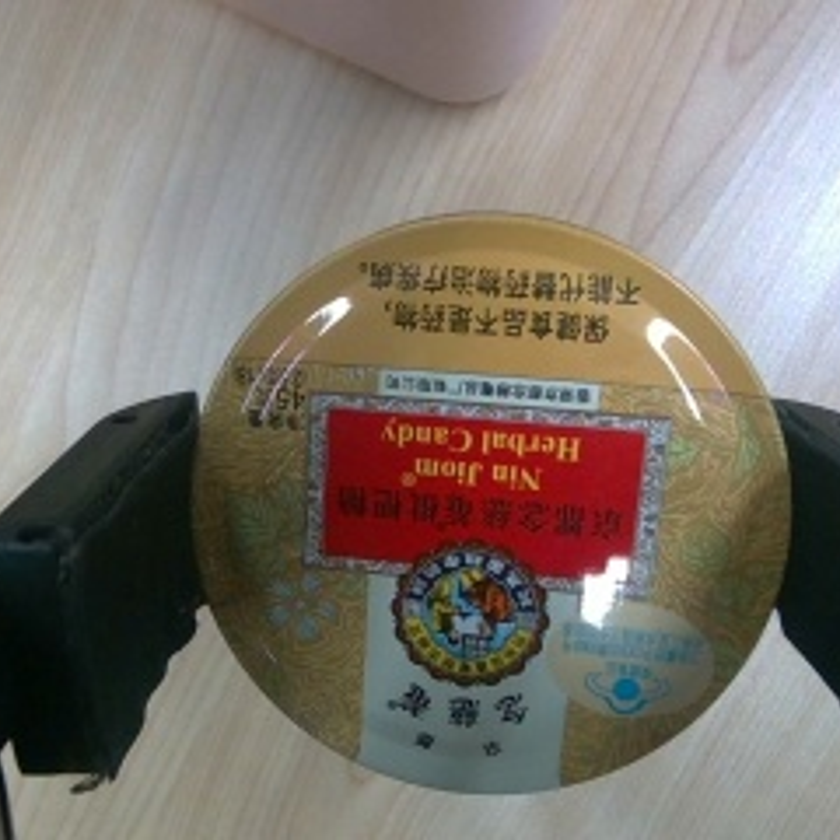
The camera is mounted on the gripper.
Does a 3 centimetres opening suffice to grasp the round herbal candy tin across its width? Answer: nope
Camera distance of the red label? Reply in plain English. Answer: The distance from the camera to the red label is 8.4 centimetres.
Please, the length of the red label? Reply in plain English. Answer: The true length of the red label, not its pixel size, is 3.5 centimetres.
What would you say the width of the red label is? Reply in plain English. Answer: The span of the red label from edge to edge is 1.3 centimetres.
